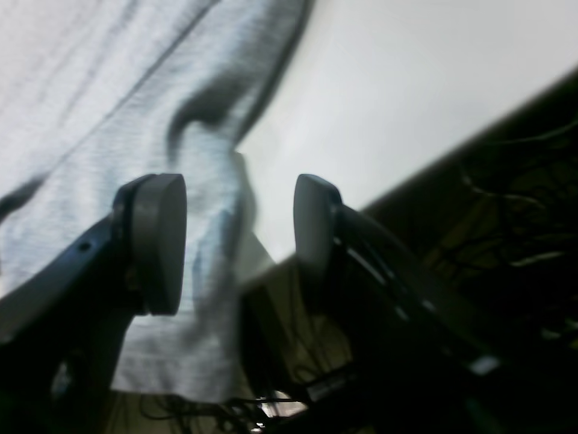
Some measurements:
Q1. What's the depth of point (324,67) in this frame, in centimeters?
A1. The depth is 14.4 cm.

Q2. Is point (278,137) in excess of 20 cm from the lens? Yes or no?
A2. No.

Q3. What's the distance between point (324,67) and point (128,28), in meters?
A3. I'd say 0.162 m.

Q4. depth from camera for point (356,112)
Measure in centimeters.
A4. The camera is 13.0 cm from point (356,112).

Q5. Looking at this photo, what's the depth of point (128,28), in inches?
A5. 8.7 in, roughly.

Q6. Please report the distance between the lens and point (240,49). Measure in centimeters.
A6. Around 16.3 cm.

